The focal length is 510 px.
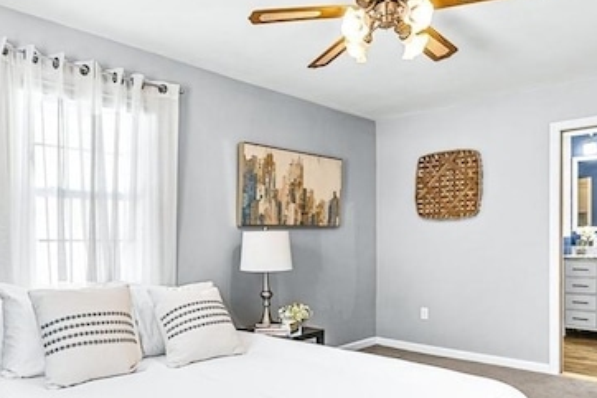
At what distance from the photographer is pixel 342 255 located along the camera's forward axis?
497 cm

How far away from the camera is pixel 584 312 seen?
5951mm

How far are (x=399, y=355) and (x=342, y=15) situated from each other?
136 inches

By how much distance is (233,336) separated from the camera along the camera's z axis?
264 centimetres

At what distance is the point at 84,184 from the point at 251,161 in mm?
1428

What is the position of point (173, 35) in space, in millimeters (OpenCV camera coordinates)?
(-769, -989, 3212)

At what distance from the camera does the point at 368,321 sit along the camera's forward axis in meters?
5.25

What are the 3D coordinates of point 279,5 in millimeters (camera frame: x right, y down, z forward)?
(-109, -1027, 2867)

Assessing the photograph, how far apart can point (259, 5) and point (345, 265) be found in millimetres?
2806

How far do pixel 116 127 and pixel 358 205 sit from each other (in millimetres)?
2752

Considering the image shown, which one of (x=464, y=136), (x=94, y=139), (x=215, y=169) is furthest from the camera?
(x=464, y=136)

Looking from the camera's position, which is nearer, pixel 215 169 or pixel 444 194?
pixel 215 169

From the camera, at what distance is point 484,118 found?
4785mm

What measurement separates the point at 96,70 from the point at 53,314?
1.55 m

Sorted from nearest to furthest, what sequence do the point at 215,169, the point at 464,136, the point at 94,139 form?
the point at 94,139
the point at 215,169
the point at 464,136

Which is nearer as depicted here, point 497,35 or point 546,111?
point 497,35

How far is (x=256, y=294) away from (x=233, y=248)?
448 mm

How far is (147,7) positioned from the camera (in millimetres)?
2843

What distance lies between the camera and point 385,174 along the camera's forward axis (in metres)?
5.41

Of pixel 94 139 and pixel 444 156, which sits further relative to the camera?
pixel 444 156

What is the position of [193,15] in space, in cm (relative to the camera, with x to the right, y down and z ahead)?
(-59, -102, 296)

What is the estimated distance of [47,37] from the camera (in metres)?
2.94

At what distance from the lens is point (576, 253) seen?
20.3 ft
